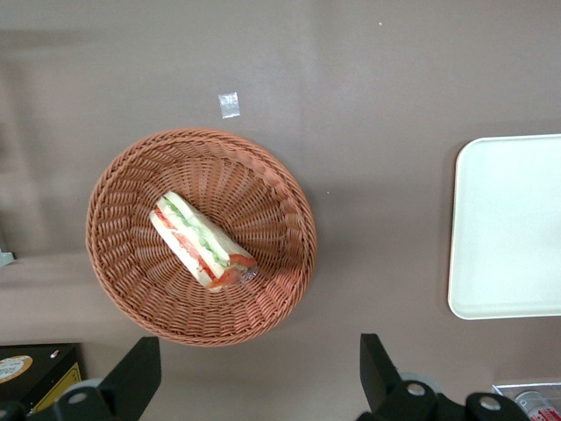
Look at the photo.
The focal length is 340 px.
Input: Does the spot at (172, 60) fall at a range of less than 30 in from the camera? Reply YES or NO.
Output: YES
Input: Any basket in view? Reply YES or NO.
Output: YES
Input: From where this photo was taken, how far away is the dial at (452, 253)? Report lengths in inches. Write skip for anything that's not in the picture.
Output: skip
